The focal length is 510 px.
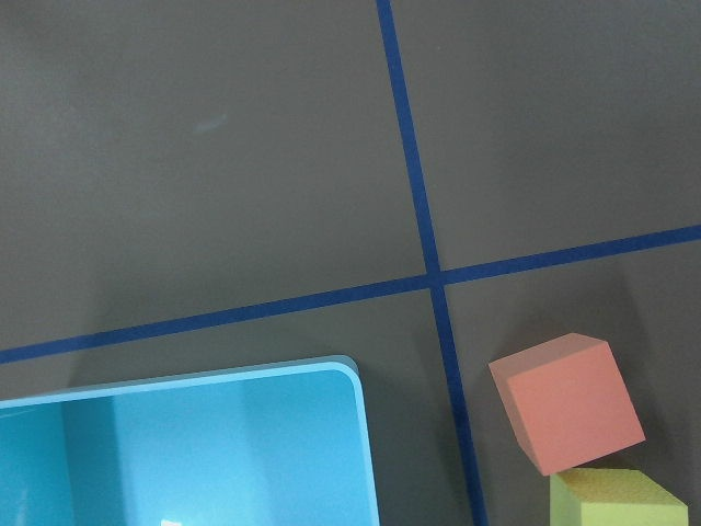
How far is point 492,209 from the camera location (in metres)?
0.36

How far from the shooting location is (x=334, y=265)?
0.37m

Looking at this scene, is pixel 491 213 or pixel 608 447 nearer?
pixel 608 447

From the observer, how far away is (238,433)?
36.9 centimetres

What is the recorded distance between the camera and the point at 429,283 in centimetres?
36.5

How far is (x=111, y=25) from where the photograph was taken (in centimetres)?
38.7

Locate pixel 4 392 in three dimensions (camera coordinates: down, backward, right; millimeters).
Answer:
(97, -386, -263)

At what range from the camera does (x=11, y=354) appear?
0.39 meters

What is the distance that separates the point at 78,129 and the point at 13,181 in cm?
6.4

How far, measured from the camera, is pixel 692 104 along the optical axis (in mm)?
354

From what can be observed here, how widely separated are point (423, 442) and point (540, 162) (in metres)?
0.22

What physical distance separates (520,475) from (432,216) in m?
0.19

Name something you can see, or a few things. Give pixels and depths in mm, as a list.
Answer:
- teal box [175, 449]: 371 mm

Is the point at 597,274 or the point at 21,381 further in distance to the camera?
the point at 21,381

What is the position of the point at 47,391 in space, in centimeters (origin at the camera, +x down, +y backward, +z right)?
(9.6, -38.4, -22.9)

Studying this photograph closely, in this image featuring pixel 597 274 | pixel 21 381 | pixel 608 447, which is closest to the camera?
pixel 608 447

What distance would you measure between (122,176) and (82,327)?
117mm

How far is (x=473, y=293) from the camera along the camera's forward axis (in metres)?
0.36
